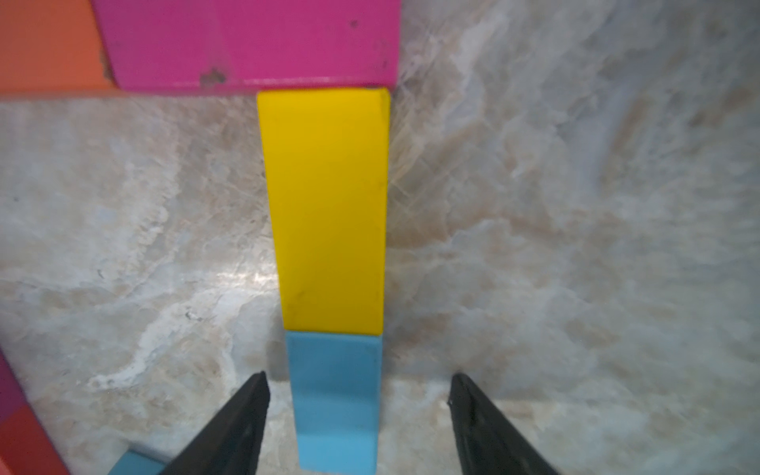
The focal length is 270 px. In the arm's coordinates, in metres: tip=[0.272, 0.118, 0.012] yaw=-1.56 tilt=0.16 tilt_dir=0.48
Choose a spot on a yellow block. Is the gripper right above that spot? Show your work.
Yellow block: at (329, 205)
Spot straight below the gripper: (365, 389)
Offset right in the picture ≈ -0.009 m
Offset up in the picture ≈ 0.064 m
Picture right, in the arm's axes = (cos(yaw), sin(yaw)) = (cos(-1.56), sin(-1.56)) = (0.011, -1.000)
Picture up, in the arm's axes = (-sin(yaw), cos(yaw)) = (1.000, 0.011)
Move = offset right × picture right + offset up × picture up = -0.009 × (0.011, -1.000) + 0.064 × (1.000, 0.011) = (0.064, 0.010) m
New position = tip + move = (0.272, 0.118) + (0.064, 0.010) = (0.336, 0.128) m
Distance to move = √(0.064² + 0.010²) = 0.065 m
Lined up (within 0.02 m)? 0.065 ≥ 0.02, so no
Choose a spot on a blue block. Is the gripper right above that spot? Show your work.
Blue block: at (335, 407)
Spot straight below the gripper: (365, 389)
Offset right in the picture ≈ -0.009 m
Offset up in the picture ≈ 0.001 m
Picture right, in the arm's axes = (cos(yaw), sin(yaw)) = (cos(-1.56), sin(-1.56)) = (0.011, -1.000)
Picture up, in the arm's axes = (-sin(yaw), cos(yaw)) = (1.000, 0.011)
Move = offset right × picture right + offset up × picture up = -0.009 × (0.011, -1.000) + 0.001 × (1.000, 0.011) = (0.001, 0.009) m
New position = tip + move = (0.272, 0.118) + (0.001, 0.009) = (0.273, 0.127) m
Distance to move = √(0.001² + 0.009²) = 0.009 m
Lined up (within 0.02 m)? 0.009 < 0.02, so yes
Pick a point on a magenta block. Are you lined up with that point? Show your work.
Magenta block: at (247, 40)
Spot straight below the gripper: (365, 389)
Offset right in the picture ≈ -0.025 m
Offset up in the picture ≈ 0.096 m
Picture right, in the arm's axes = (cos(yaw), sin(yaw)) = (cos(-1.56), sin(-1.56)) = (0.011, -1.000)
Picture up, in the arm's axes = (-sin(yaw), cos(yaw)) = (1.000, 0.011)
Move = offset right × picture right + offset up × picture up = -0.025 × (0.011, -1.000) + 0.096 × (1.000, 0.011) = (0.096, 0.026) m
New position = tip + move = (0.272, 0.118) + (0.096, 0.026) = (0.368, 0.144) m
Distance to move = √(0.096² + 0.026²) = 0.099 m
Lined up (within 0.02 m)? 0.099 ≥ 0.02, so no
